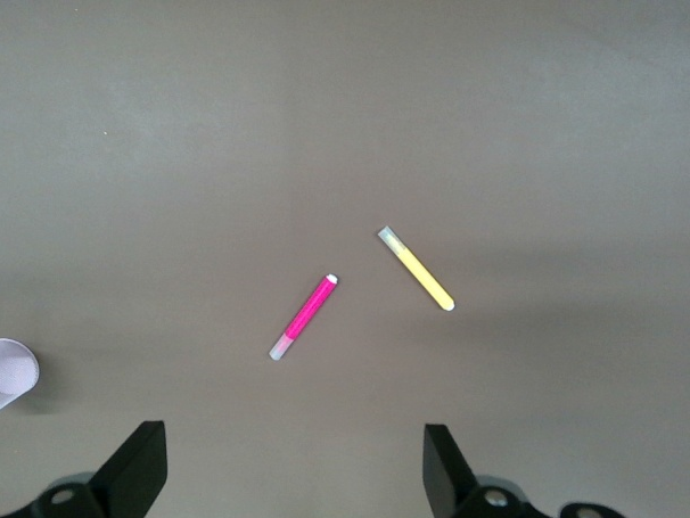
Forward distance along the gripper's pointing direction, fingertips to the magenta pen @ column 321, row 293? 15.2 inches.
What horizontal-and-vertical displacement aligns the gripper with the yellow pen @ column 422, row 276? 5.1 inches right, 0.6 inches up.
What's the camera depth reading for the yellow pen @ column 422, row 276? 21.3 inches.
